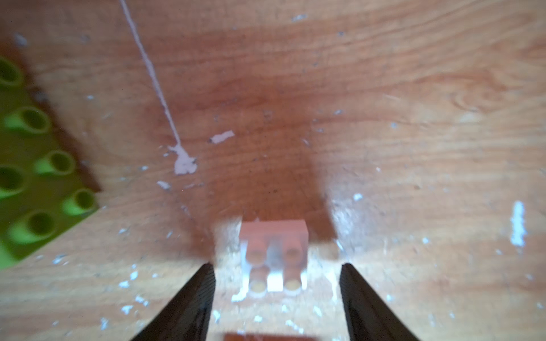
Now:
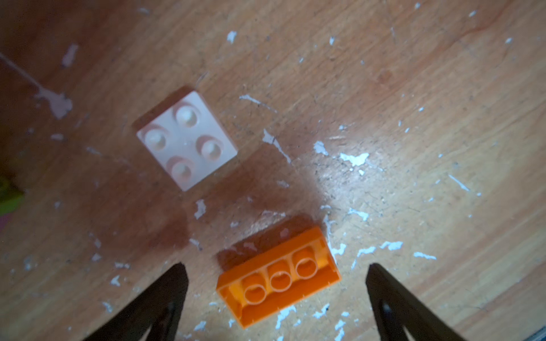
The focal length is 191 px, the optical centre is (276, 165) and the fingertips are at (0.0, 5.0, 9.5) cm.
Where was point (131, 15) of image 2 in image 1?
[293, 139]
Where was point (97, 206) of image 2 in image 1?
[157, 249]
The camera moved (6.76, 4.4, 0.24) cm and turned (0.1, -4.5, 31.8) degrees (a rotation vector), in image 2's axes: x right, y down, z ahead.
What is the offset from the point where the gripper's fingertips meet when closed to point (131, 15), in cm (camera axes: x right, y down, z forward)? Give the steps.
In image 1: (293, 139)
Lens distortion: small
Without the rotation = (293, 139) rotated by (-0.1, 4.5, -31.8) degrees = (291, 130)
Parallax in x = 291 - 131 = 160 px
Pixels from centre = 291 - 276 = 15 px
Depth = (focal length * move right - pixels from centre * move ahead) / parallax = (191 * 6.76 - 15 * 0.24) / 160 = (1291.16 - 3.6) / 160 = 1287.56 / 160 = 8.0 cm
Right of the camera ≈ -6.1 cm
Down from the camera ≈ -5.9 cm
From the fingertips = (right, down, depth) - fingertips = (-6.1, -5.9, 8.0) - (0.0, 5.0, 9.5) = (-6.1, -10.9, -1.5) cm
If I closed now, would that point be between the fingertips? no
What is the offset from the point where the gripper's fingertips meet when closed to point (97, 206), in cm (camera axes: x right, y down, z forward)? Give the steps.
In image 1: (157, 249)
Lens distortion: small
Without the rotation = (157, 249) rotated by (-0.1, 4.5, -31.8) degrees = (235, 291)
Parallax in x = 235 - 97 = 138 px
Pixels from centre = 235 - 276 = -41 px
Depth = (focal length * move right - pixels from centre * move ahead) / parallax = (191 * 6.76 - (-41) * 0.24) / 138 = (1291.16 - (-9.84)) / 138 = 1301 / 138 = 9.4 cm
Right of the camera = (x - centre x) * depth / focal length = (97 - 276) * 9.4 / 191 = -8.8 cm
Down from the camera = (y - centre y) * depth / focal length = (206 - 165) * 9.4 / 191 = 2.0 cm
From the fingertips = (right, down, depth) - fingertips = (-8.8, 2.0, 9.4) - (0.0, 5.0, 9.5) = (-8.8, -3.0, -0.1) cm
If I closed now, would that point be between the fingertips? no
